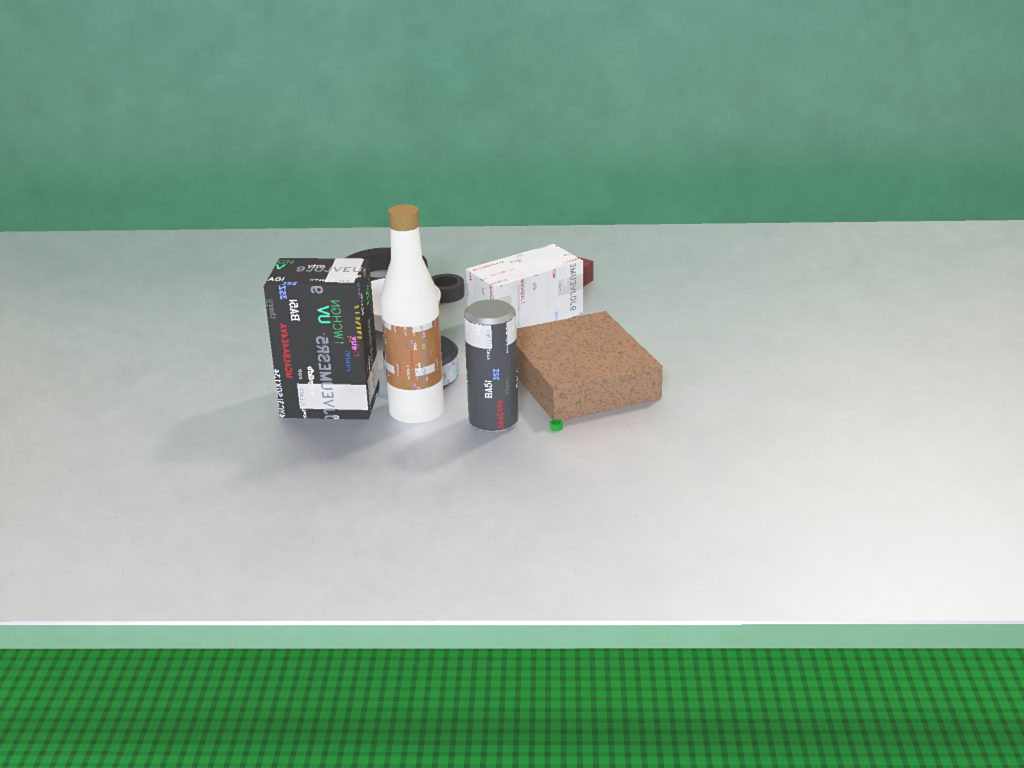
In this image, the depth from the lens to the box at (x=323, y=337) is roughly 1.41 meters.
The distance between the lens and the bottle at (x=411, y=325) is 1.39 meters.
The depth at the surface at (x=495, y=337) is 1.37 meters.
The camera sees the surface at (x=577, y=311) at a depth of 1.66 meters.
